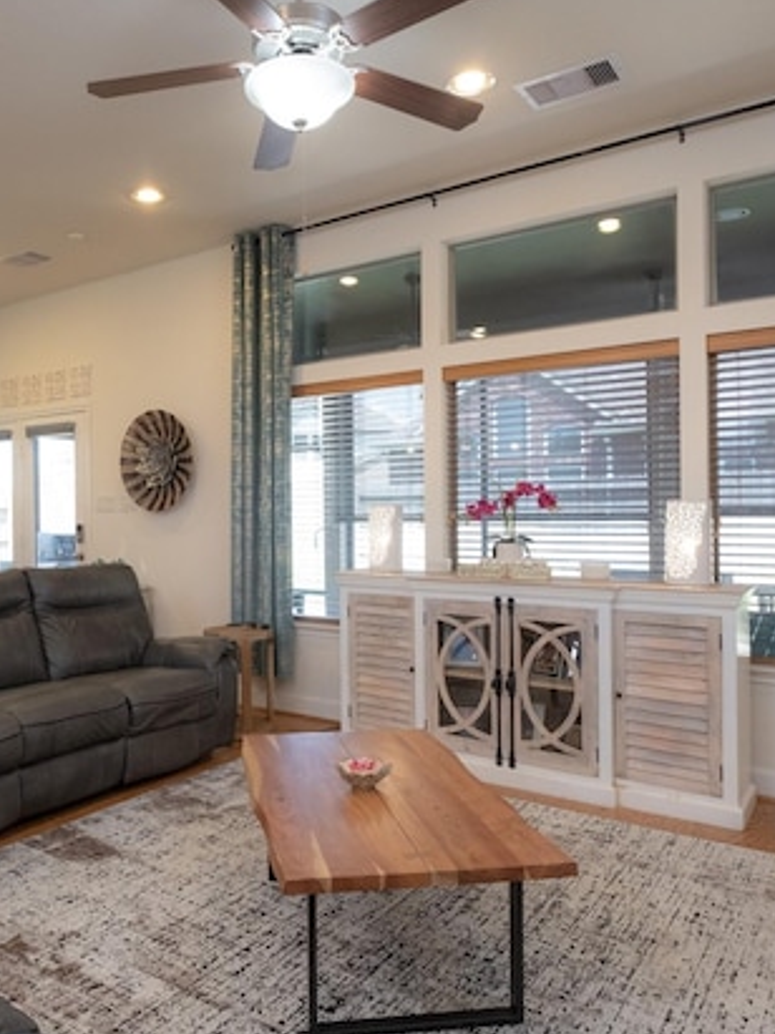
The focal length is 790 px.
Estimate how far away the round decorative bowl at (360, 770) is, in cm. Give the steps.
Opposite edges: (337, 768), (390, 768)
Real size ≈ 16.0 cm
Apparent size = 390 - 337 = 53 px
Depth = focal length · real size / apparent size = 790 · 16.0 / 53 = 238.5 cm
